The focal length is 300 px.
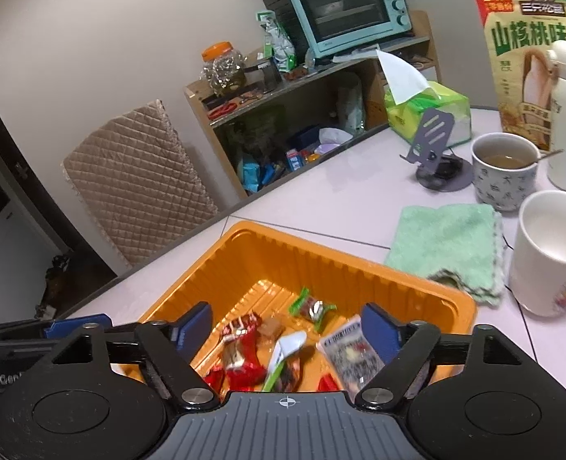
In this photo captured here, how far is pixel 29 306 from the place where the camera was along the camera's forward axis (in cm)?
182.6

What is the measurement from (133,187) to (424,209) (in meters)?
0.965

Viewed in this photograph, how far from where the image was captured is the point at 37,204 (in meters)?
2.313

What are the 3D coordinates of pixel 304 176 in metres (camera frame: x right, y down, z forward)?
(0.036, -0.092, 0.521)

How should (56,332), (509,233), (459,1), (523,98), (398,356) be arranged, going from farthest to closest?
(459,1)
(523,98)
(509,233)
(56,332)
(398,356)

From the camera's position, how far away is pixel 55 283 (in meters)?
2.173

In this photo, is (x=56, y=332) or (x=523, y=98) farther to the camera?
(x=523, y=98)

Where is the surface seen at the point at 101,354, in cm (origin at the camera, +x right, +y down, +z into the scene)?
(-4.8, 3.2, 6.6)

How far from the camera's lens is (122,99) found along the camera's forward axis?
3.361 feet

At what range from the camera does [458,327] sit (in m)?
0.173

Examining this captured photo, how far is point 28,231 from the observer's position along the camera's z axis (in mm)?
2208

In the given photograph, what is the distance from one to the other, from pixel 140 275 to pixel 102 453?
502 millimetres

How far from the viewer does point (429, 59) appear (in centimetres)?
96.4

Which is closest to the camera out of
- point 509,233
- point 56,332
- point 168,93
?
point 56,332

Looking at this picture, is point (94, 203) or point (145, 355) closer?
point (145, 355)

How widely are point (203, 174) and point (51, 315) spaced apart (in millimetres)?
1876

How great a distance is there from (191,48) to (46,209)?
2440 millimetres

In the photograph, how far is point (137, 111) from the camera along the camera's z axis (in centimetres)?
88.8

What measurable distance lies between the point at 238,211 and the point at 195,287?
0.213 metres

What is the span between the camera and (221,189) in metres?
1.382

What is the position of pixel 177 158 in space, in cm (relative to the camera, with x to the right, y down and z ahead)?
(-35.9, -24.4, 98.9)

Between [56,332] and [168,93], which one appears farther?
[168,93]

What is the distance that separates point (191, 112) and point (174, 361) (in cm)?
124.9
